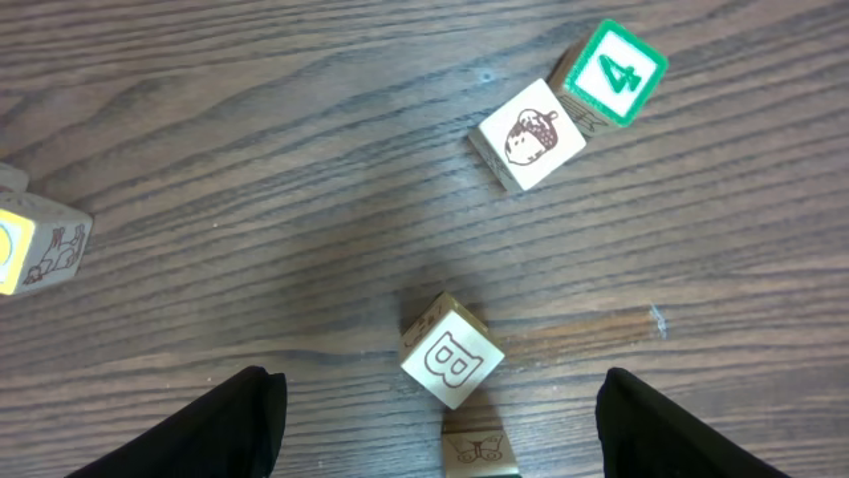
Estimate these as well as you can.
the cream lettered wooden cube at x=45, y=230 sideways correction (cm) ... left: 14.2
fingers to the cream lettered wooden cube at x=45, y=230 forward along the gripper's pointing direction (cm) ... 7.4
up-down alignment to the cream lettered wooden cube at x=45, y=230, tool frame (cm) ... up: 0.5
